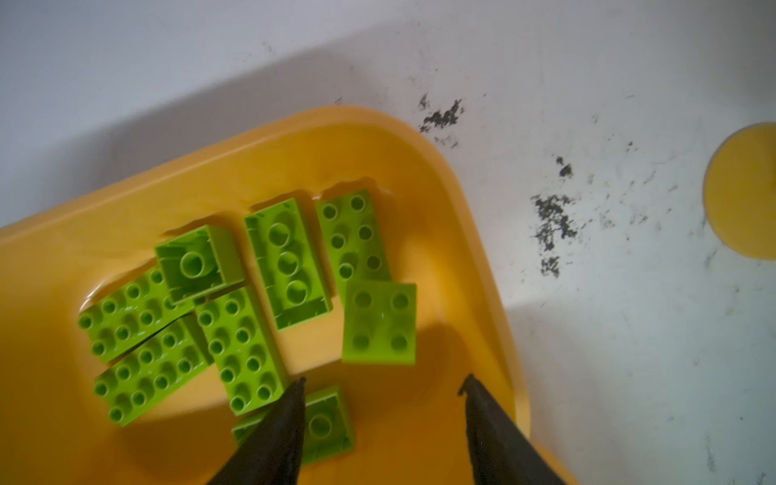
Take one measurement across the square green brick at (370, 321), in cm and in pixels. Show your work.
True size ≈ 3.1 cm
Opposite edges: (345, 321), (416, 323)
Size in pixels = √((416 - 345)² + (323 - 321)²) = 71 px
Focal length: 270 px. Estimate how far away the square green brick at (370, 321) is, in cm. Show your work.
Distance from the camera = focal length × true size / size in pixels = 270 × 3.1 / 71 = 11.8 cm
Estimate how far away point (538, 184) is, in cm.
16.6
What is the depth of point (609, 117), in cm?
16.5
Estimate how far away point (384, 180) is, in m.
0.157
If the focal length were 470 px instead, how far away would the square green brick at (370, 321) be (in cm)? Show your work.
Distance from the camera = focal length × true size / size in pixels = 470 × 3.1 / 71 = 20.5 cm
